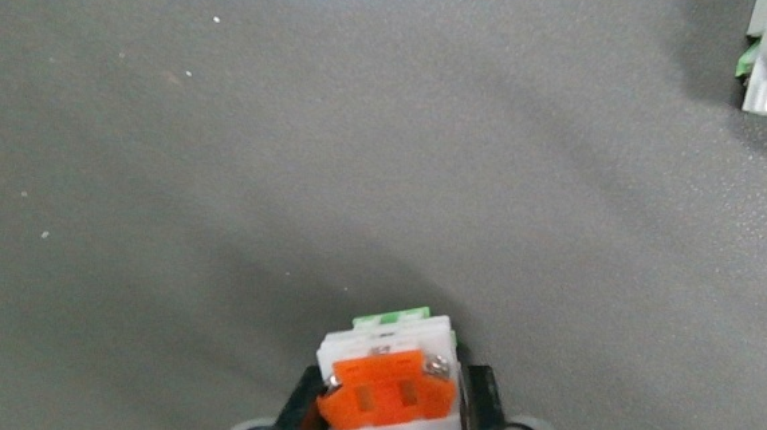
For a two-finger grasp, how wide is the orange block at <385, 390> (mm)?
about 18 mm
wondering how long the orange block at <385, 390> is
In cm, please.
about 3.5 cm
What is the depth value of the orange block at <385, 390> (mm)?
about 131 mm
